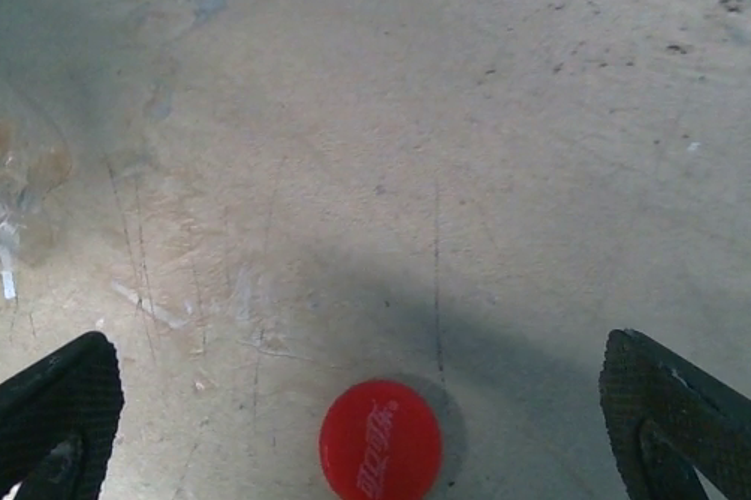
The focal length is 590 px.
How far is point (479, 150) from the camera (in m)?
0.18
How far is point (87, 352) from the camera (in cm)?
8.6
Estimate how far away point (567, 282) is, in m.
0.16
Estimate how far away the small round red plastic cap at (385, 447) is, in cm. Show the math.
True size ≈ 2.9 cm
Edge pixels: (319, 447), (440, 447)
Size in the image = 440 − 319 = 121 px
Distance from the camera = focal length × true size / size in the image = 590 × 2.9 / 121 = 14.1 cm
